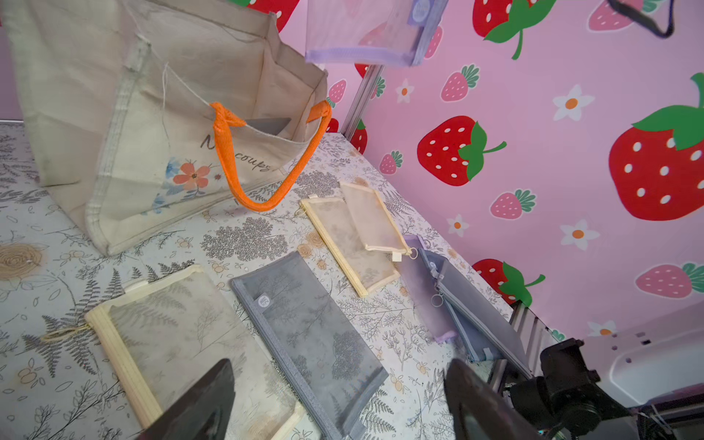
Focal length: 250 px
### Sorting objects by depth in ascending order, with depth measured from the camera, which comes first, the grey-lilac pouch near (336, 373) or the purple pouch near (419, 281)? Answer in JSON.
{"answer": "the grey-lilac pouch"}

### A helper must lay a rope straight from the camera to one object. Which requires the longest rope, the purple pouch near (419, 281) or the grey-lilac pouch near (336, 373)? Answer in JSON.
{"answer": "the purple pouch"}

